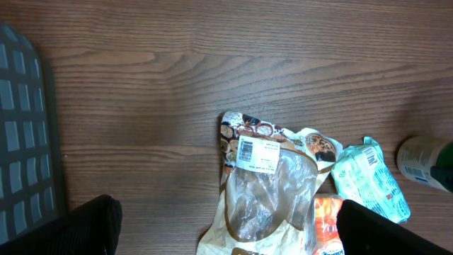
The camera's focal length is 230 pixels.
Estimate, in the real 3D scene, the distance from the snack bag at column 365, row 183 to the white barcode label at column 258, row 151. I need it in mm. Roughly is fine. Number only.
166

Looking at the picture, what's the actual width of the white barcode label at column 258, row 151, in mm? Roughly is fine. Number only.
48

